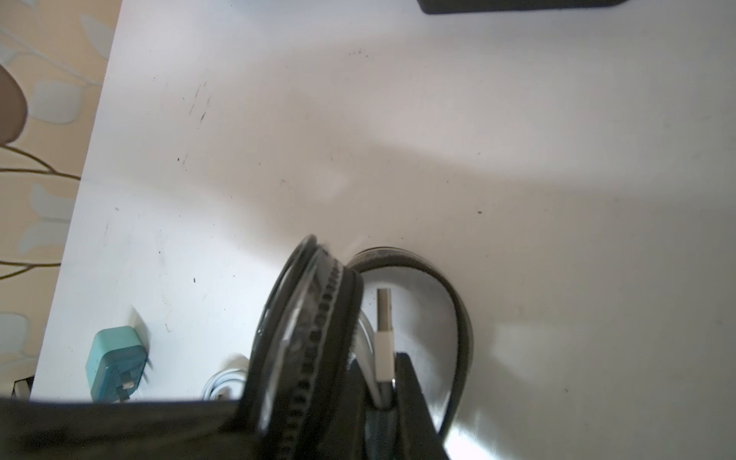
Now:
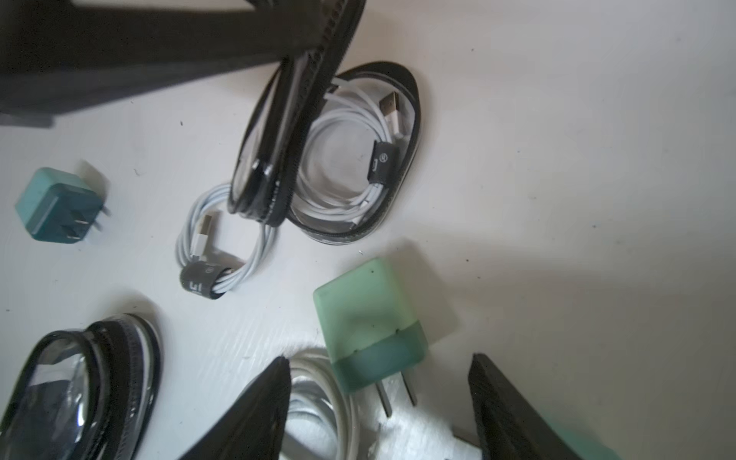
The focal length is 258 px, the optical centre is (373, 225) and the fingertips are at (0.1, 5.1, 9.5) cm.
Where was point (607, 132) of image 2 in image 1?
out of view
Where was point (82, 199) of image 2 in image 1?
[129, 361]
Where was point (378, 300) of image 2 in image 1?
out of view
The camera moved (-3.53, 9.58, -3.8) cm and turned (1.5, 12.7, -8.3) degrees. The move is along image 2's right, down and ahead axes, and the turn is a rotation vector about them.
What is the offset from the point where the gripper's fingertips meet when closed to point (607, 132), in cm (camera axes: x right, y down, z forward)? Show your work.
Match in image 1: out of view, so can't triangulate
Depth by eye ≈ 12.7 cm
Right of the camera ≈ 11.5 cm
Down from the camera ≈ -4.3 cm
Offset = (right, down, depth) − fingertips = (11.5, -4.3, 12.7) − (0.1, 5.1, 9.5) = (11.4, -9.4, 3.2) cm
Between the fingers? no
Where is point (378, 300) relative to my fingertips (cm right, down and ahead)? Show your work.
Match in image 1: out of view, so can't triangulate
Depth by eye ≈ 11.5 cm
Right of the camera ≈ 0.2 cm
Down from the camera ≈ 3.1 cm
Offset = (right, down, depth) − fingertips = (0.2, 3.1, 11.5) − (0.1, 5.1, 9.5) = (0.1, -2.0, 2.0) cm
Between the fingers? no
